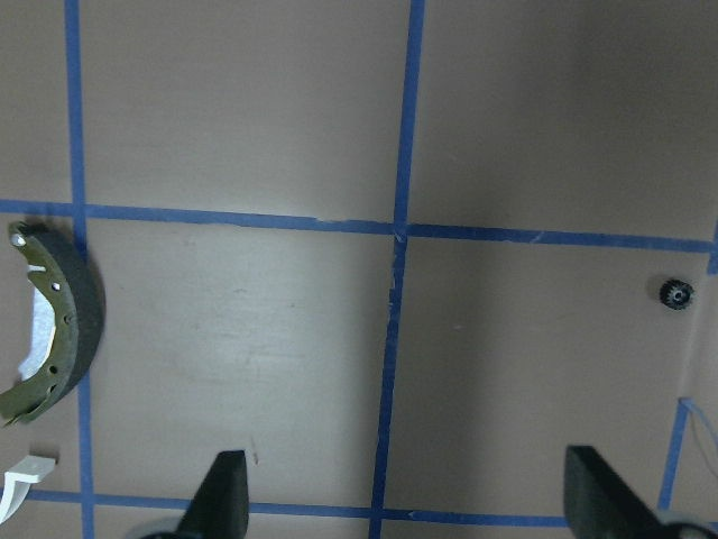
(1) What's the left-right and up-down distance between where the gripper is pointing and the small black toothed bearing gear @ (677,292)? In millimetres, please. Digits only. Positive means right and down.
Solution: (224, -15)
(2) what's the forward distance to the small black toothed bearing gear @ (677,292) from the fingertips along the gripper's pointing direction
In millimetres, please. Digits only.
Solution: 238
